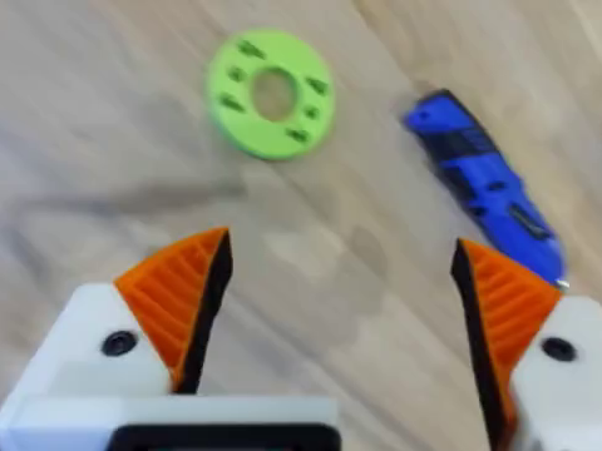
- point x=332, y=100 depth estimate (cm): 35.8
- the blue screwdriver at x=487, y=206 depth (from camera) (cm): 36.8
- the blue screwdriver at x=487, y=206 → point x=433, y=229 length (cm): 5.0
- more distant: point x=432, y=30 or point x=83, y=46: point x=432, y=30
- point x=433, y=229 depth from viewpoint (cm): 39.5
- depth at point x=344, y=83 (cm): 35.9
- true distance point x=251, y=311 to point x=344, y=83 (cm): 19.2
- Distance (point x=432, y=30, point x=531, y=174) (cm): 16.4
